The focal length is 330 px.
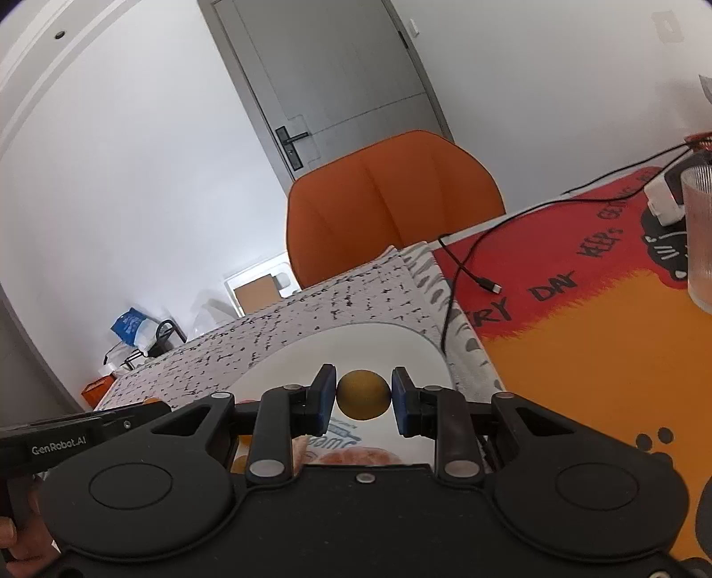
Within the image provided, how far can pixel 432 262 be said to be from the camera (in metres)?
0.388

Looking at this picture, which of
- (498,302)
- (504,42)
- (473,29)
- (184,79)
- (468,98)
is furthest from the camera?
(184,79)

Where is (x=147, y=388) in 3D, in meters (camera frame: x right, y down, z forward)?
(-0.355, 0.154, 0.439)

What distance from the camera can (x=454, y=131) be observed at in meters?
1.445

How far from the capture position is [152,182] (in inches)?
58.38

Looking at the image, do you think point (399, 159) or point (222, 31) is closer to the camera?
point (399, 159)

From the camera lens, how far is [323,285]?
1.629ft

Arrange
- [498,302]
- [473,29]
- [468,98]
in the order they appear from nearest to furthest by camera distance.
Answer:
[498,302]
[473,29]
[468,98]

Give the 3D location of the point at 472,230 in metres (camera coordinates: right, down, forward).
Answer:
(0.158, -0.095, 0.470)

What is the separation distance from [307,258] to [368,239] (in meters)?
0.143

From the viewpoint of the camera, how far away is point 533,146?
872 millimetres

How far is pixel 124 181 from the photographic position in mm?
1452

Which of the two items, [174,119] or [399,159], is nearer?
[399,159]

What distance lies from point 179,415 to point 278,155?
164.2cm

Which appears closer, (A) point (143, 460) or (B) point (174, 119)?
(A) point (143, 460)

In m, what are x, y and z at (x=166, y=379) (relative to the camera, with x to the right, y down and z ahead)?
(-0.308, 0.133, 0.436)

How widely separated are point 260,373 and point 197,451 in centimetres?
23.7

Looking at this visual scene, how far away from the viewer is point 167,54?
118.5cm

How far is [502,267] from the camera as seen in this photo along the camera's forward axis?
347mm

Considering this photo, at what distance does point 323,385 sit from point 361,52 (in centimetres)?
171.0

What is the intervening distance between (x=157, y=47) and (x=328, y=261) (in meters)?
1.719

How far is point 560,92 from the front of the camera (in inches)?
23.79

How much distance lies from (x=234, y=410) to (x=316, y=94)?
1658mm
